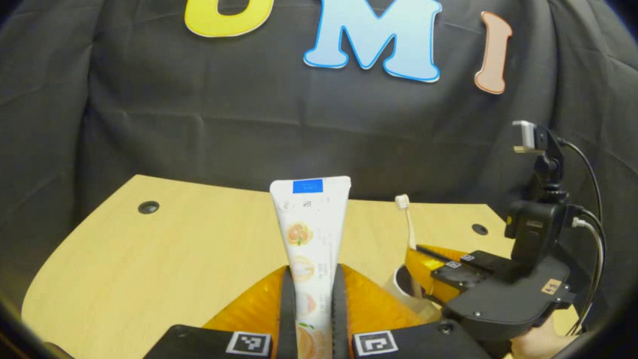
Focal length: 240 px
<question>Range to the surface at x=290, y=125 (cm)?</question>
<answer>The distance from the camera to the surface at x=290, y=125 is 72cm.</answer>
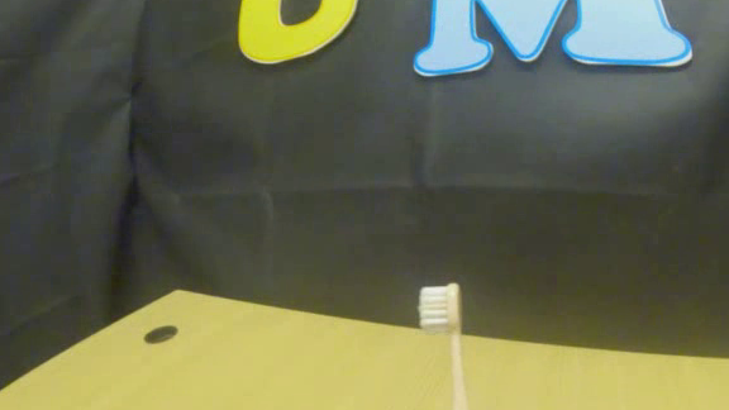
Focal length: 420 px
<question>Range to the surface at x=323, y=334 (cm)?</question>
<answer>The distance from the camera to the surface at x=323, y=334 is 50cm.</answer>
